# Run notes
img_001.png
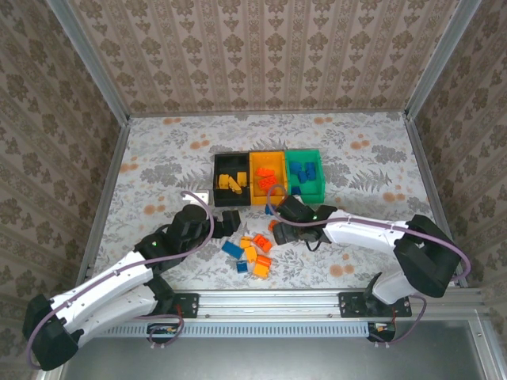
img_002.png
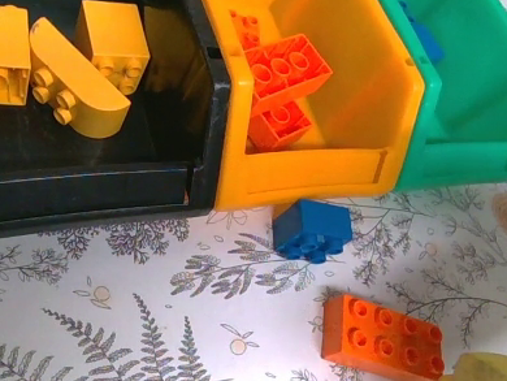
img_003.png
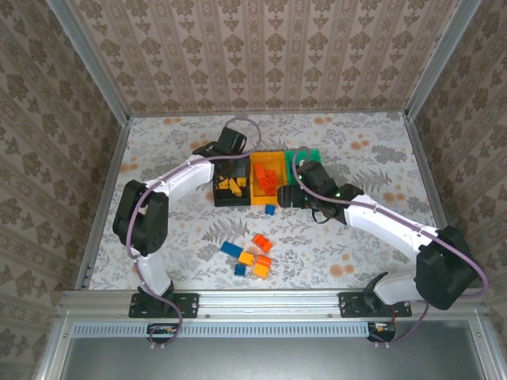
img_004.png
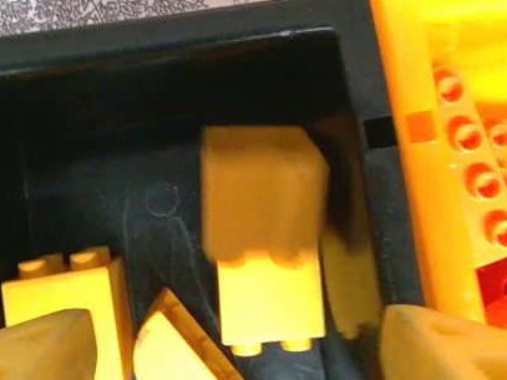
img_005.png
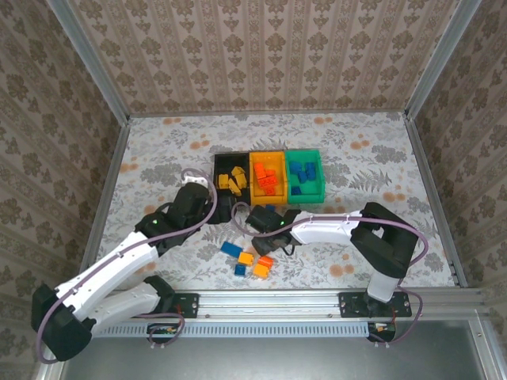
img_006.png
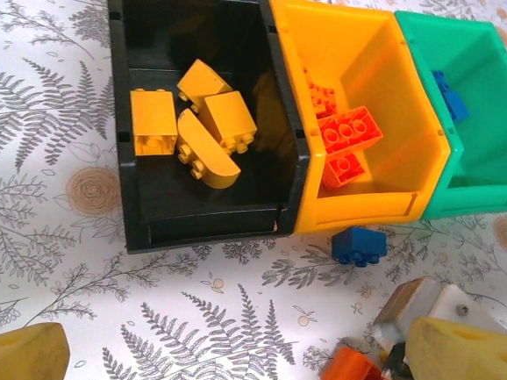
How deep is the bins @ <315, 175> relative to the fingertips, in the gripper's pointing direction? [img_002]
~18.0 cm

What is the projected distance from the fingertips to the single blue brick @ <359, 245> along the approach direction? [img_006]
~15.9 cm

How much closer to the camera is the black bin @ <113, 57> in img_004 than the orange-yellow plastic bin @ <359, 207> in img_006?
15.6 cm

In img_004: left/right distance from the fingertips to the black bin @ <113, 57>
2.8 cm left

